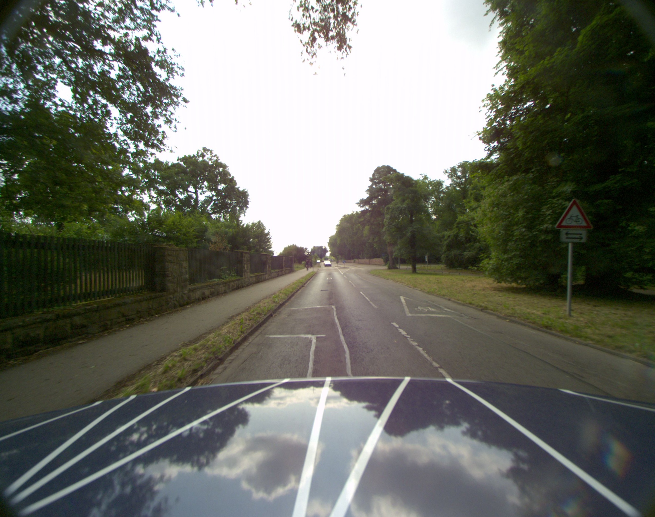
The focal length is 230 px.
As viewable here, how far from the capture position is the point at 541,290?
379 inches

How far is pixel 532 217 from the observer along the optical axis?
8869 mm

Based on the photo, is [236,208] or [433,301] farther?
[236,208]

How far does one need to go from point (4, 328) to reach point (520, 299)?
13098mm

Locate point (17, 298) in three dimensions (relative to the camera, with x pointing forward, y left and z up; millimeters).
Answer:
(3831, 5050, -654)

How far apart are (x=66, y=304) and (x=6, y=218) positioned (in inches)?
127

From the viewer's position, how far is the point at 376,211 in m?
36.4

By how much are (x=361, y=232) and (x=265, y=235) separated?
4111cm

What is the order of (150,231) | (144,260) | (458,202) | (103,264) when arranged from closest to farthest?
(103,264) → (144,260) → (150,231) → (458,202)

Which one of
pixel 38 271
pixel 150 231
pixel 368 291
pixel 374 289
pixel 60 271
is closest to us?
pixel 38 271

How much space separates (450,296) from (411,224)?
657 inches

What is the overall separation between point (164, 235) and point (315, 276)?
2037 cm

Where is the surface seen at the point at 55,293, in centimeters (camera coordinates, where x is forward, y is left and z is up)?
(432, 502, -64)

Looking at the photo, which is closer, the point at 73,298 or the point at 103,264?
the point at 73,298

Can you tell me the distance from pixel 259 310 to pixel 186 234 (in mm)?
26188

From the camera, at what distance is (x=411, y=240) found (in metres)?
25.2

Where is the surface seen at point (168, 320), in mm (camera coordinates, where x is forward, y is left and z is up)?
(6460, 4400, -1715)

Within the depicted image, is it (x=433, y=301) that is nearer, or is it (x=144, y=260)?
(x=144, y=260)

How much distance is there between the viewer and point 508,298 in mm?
8642

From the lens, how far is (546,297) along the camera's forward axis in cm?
859

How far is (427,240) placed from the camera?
80.5 ft

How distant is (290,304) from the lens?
9660 millimetres

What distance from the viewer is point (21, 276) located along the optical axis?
3.86 meters
